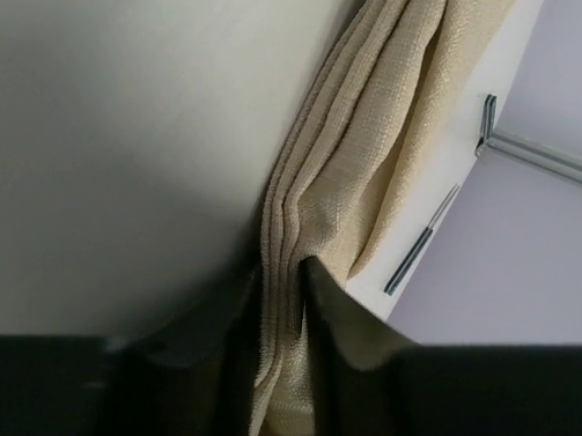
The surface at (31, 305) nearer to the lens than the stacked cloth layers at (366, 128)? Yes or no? yes
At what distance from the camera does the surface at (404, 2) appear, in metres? 0.11m
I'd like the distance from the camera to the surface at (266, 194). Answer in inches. 5in
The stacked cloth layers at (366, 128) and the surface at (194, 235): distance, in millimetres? 52mm
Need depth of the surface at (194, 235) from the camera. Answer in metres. 0.11m
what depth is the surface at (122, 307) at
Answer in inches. 4in
